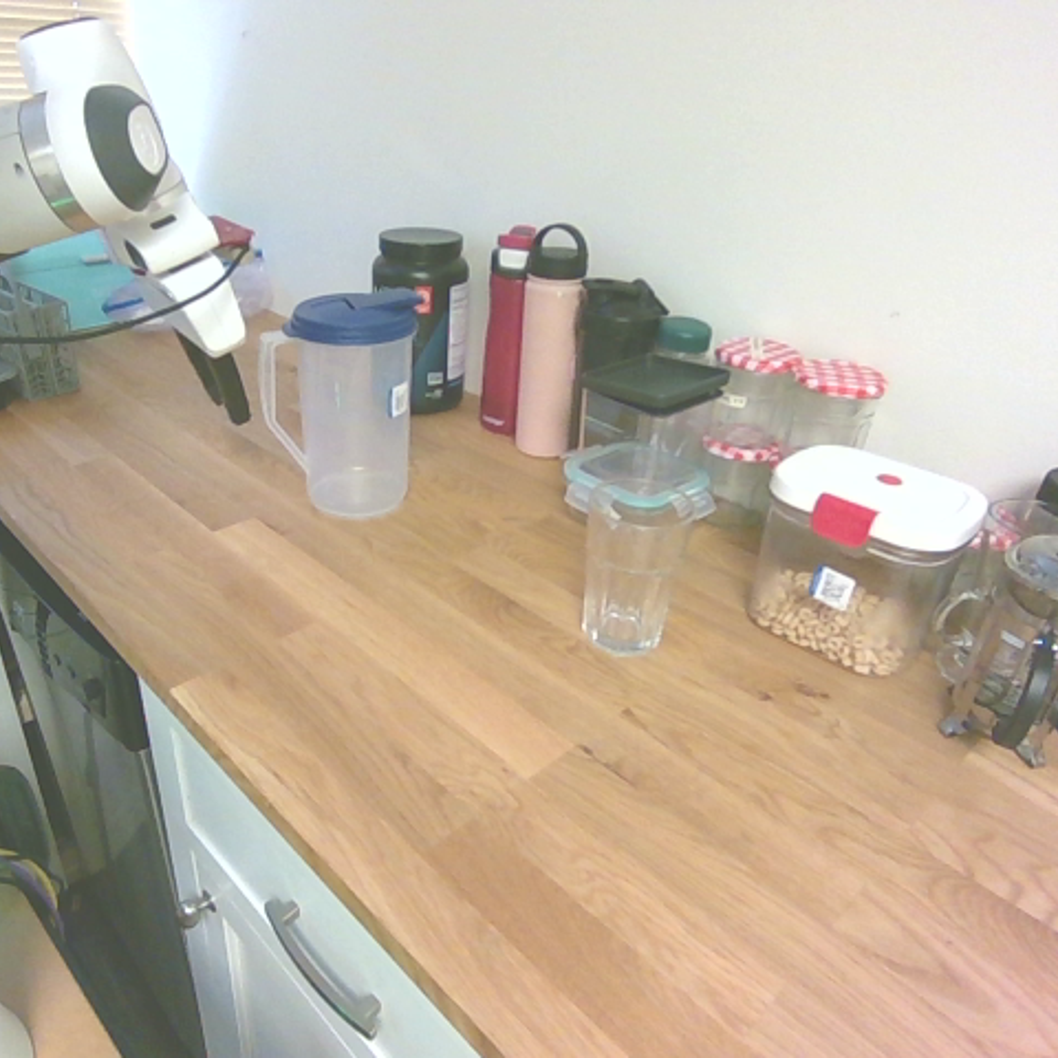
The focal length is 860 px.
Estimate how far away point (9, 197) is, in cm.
60.0
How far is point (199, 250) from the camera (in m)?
0.693
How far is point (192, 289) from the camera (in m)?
0.697
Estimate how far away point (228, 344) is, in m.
0.726
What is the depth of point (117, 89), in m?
0.612
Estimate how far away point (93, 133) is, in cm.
58.3
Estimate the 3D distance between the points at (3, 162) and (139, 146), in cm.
9.1
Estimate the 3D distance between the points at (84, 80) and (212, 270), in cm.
15.7
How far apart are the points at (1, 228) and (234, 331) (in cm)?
18.6
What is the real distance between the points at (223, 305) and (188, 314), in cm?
3.0
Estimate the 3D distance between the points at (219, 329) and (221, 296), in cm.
2.7
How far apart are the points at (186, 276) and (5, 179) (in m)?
0.146
